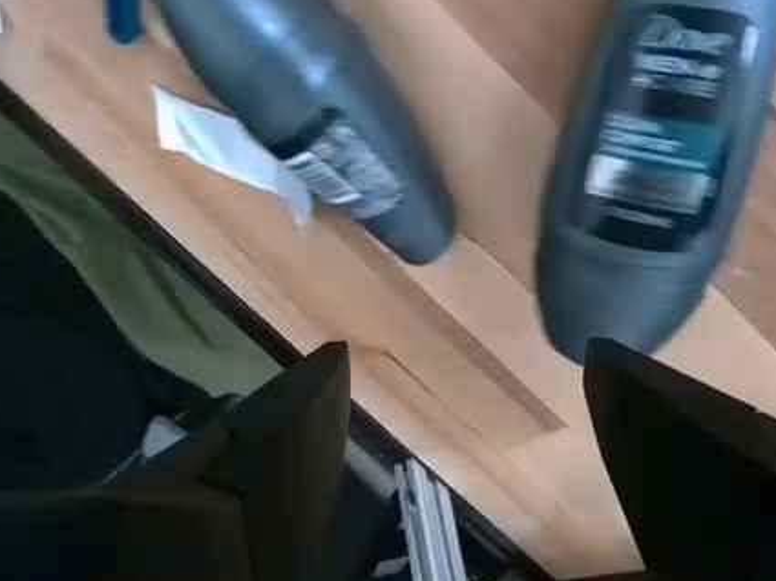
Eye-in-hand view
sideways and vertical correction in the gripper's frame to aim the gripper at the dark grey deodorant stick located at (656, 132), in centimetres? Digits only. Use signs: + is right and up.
(3.9, 3.7)
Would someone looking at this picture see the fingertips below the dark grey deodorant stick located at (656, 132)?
yes
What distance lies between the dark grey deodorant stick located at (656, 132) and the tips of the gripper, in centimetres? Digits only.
6.2
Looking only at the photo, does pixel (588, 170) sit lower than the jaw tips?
no
